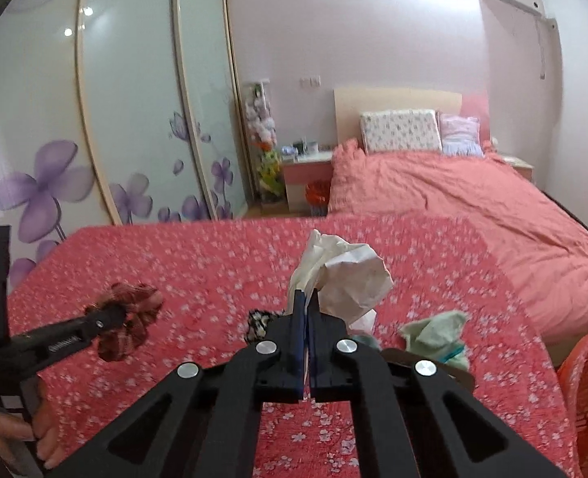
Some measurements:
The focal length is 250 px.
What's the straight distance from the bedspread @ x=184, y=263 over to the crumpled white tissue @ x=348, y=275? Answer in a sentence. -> My estimate is 402 mm.
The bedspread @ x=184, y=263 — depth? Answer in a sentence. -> Its depth is about 441 mm.
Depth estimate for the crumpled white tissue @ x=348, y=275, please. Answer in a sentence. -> I'd estimate 111 mm.
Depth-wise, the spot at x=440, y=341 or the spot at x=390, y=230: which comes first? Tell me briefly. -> Looks like the spot at x=440, y=341.
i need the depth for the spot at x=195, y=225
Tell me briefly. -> 590 mm, roughly.
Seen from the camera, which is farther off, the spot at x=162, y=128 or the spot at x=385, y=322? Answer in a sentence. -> The spot at x=162, y=128 is the more distant one.
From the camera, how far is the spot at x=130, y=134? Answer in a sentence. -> It's roughly 930 mm from the lens.
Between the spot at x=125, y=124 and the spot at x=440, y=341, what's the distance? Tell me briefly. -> ~1315 mm
